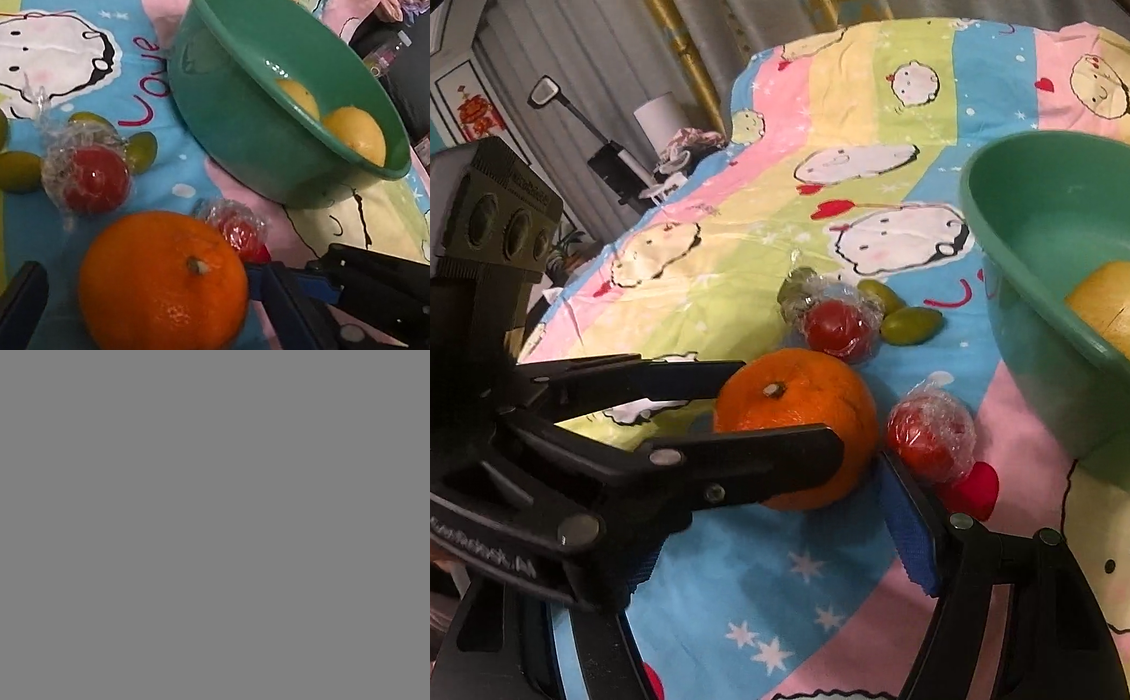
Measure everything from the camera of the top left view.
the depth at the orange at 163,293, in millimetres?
That's 94 millimetres.
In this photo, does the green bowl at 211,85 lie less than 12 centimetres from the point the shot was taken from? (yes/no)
No.
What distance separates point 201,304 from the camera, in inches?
It's roughly 3.8 inches from the lens.
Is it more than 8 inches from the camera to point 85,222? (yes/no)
No.
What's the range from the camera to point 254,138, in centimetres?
Depth: 17.4 centimetres.
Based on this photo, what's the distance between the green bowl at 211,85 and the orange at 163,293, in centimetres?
Roughly 11.8 centimetres in a straight line.
